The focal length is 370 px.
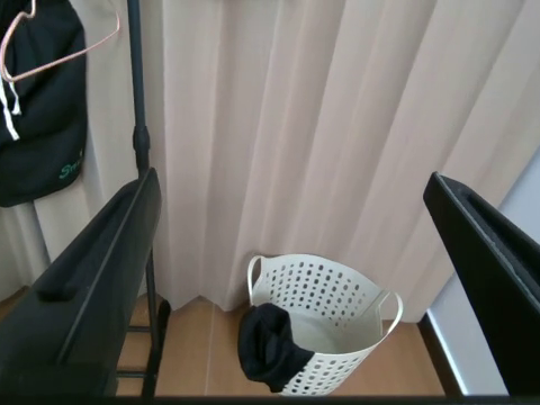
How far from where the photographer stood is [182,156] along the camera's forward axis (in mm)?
1006

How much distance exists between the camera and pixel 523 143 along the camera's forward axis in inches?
39.85

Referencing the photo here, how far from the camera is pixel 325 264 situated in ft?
4.286

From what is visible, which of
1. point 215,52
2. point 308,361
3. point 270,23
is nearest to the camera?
point 270,23

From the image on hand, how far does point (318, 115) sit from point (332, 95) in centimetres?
6.0

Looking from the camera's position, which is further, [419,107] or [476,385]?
[476,385]

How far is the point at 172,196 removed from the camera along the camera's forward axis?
105.5 centimetres

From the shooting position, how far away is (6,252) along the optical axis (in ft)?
3.954

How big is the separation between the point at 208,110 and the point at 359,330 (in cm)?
87.2

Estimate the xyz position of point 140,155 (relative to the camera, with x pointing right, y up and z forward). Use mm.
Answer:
(-271, 98, 766)

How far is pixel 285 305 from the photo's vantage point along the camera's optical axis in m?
1.415

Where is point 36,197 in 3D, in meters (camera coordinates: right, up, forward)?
(-0.559, 0.012, 0.871)

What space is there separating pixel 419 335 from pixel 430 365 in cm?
12.9

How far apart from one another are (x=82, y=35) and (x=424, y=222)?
1.060 metres

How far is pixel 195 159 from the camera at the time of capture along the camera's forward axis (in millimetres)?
1044

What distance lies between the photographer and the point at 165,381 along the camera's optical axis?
1.184m

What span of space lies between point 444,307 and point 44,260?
142.1 centimetres

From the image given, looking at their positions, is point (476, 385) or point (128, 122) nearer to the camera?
point (128, 122)

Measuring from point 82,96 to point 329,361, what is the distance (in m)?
0.916

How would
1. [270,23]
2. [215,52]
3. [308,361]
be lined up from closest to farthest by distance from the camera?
[270,23], [215,52], [308,361]

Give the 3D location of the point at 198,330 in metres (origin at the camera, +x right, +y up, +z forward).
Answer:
(-0.264, -0.472, 1.357)

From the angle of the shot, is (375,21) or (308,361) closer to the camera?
(375,21)

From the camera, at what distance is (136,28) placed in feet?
2.031
